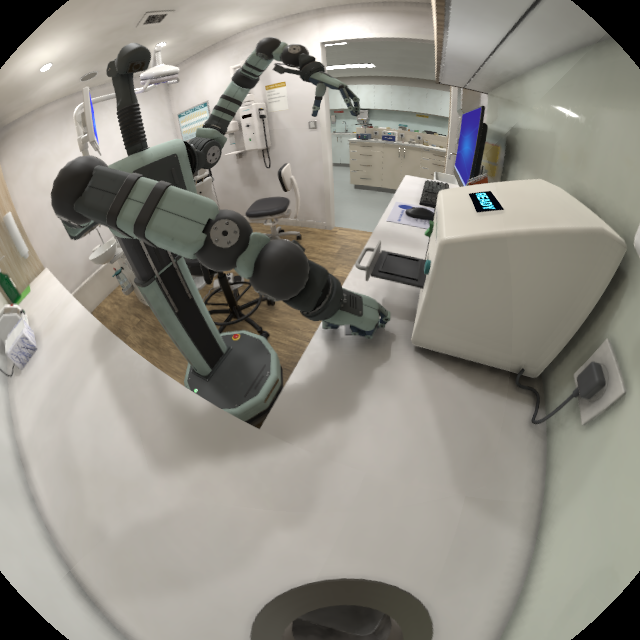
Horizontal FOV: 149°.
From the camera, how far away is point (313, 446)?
290 millimetres

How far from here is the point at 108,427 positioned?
0.965 feet

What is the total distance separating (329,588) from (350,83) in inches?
283.68

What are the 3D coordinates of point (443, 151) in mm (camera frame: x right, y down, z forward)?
(1808, -2467, 2675)

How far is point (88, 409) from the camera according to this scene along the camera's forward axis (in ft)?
1.03

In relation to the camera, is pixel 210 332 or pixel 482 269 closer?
pixel 482 269

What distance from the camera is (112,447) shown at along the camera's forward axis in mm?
270

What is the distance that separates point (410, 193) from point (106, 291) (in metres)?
3.23

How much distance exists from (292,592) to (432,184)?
1451 mm

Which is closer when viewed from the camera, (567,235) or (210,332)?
(567,235)

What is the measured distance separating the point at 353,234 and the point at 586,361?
8.406 ft

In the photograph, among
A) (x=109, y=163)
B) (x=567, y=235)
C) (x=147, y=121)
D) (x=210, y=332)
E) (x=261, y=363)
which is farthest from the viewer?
(x=147, y=121)

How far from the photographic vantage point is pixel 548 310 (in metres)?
0.22

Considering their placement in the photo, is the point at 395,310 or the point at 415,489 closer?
the point at 415,489

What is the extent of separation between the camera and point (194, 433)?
0.30m

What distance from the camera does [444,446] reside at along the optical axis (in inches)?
10.61

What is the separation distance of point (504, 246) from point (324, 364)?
0.986ft

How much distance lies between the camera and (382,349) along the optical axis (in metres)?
0.39

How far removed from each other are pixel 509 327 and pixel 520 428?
162 mm

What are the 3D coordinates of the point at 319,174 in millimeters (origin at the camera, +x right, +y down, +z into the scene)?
(-5, -1498, 2221)

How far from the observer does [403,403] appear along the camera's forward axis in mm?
322

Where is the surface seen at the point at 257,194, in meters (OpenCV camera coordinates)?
(-0.766, -1.537, 2.669)

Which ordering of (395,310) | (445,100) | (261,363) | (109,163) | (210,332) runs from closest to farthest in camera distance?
(395,310) < (210,332) < (261,363) < (109,163) < (445,100)
